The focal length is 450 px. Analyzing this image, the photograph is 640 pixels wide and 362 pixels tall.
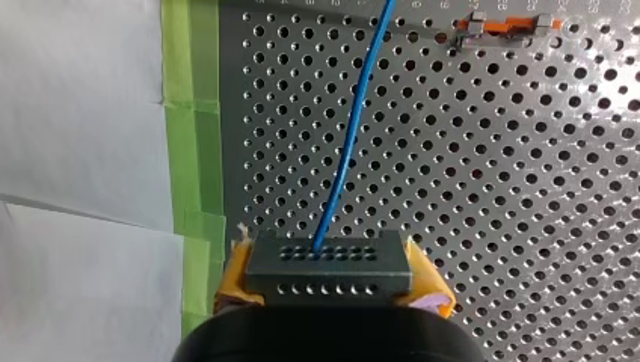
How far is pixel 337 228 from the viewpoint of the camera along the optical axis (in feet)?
1.298

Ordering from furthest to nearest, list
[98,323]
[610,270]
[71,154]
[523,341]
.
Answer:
[98,323], [71,154], [523,341], [610,270]

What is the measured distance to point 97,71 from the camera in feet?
1.311

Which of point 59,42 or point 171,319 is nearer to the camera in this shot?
point 59,42

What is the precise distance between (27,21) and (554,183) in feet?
1.526

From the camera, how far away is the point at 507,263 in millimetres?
376

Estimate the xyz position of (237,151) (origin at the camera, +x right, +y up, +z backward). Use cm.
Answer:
(-7.3, 3.7, -39.3)

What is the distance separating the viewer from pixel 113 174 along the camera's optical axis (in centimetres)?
42.6

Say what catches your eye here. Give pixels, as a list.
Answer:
- blue cable (347, 144)
- black connector (329, 264)

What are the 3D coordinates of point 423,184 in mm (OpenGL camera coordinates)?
(83, 7, -371)

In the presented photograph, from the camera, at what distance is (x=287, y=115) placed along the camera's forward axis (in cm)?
37.6

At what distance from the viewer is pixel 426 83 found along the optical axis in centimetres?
34.8

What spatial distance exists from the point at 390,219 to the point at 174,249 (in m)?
0.208

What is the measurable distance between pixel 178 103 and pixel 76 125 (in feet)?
0.356

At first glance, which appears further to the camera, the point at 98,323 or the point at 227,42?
the point at 98,323

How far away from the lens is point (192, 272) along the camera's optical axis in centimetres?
43.8

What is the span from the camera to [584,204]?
352 millimetres

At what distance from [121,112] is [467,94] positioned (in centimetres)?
29.4
